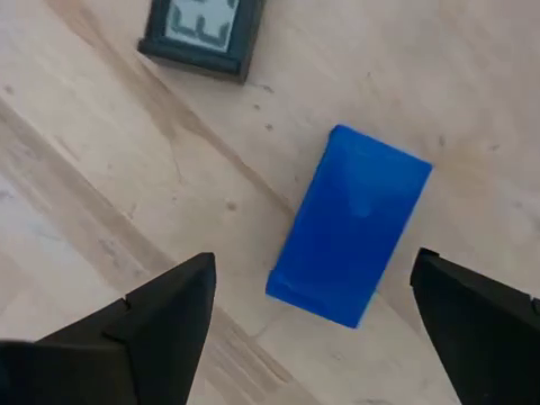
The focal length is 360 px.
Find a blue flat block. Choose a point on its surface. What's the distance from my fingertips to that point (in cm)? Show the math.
Where the fingertips would meet: at (314, 267), depth ≈ 10.9 cm
Blue flat block: at (350, 226), depth ≈ 12.6 cm
Forward = object depth − fingertip depth = 12.6 − 10.9 = 1.7 cm
Right of the fingertips ≈ 1.4 cm
Down from the fingertips ≈ -1.1 cm
Distance = √(forward² + right² + down²) = √(1.7² + 1.4² + (-1.1)²) = 2.5 cm
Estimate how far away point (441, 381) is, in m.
0.150
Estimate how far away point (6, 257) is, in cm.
15.4
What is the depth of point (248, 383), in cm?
15.5
